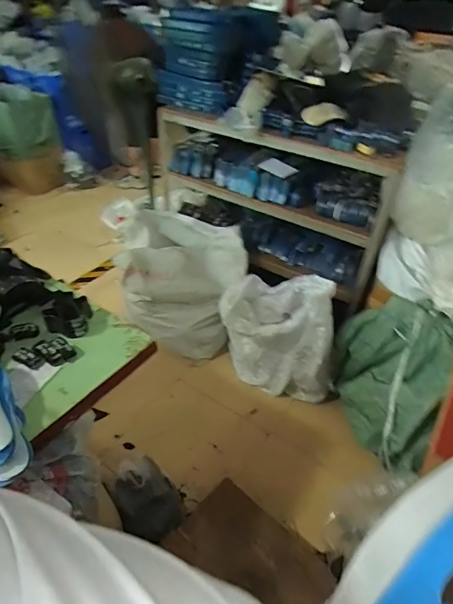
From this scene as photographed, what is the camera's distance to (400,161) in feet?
4.67

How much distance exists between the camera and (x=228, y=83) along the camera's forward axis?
5.349 ft

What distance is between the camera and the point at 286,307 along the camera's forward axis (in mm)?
1750

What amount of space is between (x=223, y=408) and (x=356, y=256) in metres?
0.86

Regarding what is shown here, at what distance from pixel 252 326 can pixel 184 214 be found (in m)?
0.66

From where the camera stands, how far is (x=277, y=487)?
160.7cm

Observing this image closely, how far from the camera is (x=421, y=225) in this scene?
1445mm

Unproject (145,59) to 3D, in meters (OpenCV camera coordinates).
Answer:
(-0.318, -0.949, 1.582)

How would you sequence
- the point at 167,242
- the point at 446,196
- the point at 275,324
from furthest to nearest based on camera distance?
the point at 167,242
the point at 275,324
the point at 446,196

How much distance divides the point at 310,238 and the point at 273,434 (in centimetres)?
95.6

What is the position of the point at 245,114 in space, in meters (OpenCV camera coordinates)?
(0.074, -0.746, 1.617)

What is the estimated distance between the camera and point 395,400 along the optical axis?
143.6 centimetres

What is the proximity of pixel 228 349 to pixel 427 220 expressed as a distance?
1.02 metres

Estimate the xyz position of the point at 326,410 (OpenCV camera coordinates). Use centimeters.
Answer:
(44.0, 47.7, 178.8)

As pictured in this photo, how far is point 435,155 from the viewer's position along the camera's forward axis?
1.33 metres

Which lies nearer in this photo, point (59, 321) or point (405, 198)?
point (59, 321)

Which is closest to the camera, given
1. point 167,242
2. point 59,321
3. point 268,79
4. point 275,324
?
point 59,321

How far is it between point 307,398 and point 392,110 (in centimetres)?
121.0

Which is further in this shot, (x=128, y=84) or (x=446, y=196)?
(x=128, y=84)

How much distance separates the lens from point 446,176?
1.36 metres

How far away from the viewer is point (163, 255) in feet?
6.17

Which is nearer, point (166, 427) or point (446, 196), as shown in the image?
point (446, 196)

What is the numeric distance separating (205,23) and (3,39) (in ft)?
3.28
